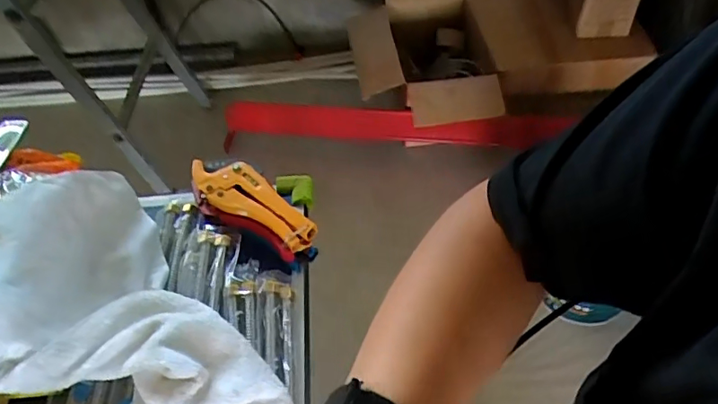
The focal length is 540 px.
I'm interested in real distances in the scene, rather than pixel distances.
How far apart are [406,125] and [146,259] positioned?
1.157 metres

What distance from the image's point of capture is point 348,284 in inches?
68.76

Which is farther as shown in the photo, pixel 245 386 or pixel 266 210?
pixel 266 210

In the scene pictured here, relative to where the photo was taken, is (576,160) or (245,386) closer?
(576,160)

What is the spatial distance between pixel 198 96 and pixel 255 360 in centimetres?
148.8

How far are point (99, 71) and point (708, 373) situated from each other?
2.229 meters

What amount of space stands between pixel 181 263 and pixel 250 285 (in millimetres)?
111

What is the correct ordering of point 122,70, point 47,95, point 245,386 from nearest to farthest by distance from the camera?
1. point 245,386
2. point 122,70
3. point 47,95

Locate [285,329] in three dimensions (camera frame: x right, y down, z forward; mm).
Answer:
(-93, 163, 689)

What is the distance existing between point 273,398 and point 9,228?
35.0cm

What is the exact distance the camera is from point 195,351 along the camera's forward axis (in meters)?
0.605

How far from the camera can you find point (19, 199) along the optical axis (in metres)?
0.639

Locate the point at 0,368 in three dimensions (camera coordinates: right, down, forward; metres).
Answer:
(-0.371, 0.172, 0.561)

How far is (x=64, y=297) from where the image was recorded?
25.15 inches

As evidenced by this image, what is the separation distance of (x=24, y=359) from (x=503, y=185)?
0.522 metres

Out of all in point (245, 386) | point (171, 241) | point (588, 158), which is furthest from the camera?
point (171, 241)

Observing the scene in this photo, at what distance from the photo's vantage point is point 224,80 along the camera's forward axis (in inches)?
76.33

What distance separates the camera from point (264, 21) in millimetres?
1980

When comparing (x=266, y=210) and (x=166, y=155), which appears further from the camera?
(x=166, y=155)

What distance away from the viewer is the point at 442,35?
6.440 feet

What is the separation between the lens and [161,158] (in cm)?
170.1

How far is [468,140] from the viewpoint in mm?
1805

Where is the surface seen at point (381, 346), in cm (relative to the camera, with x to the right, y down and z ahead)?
(1.3, 8.4, 31.2)
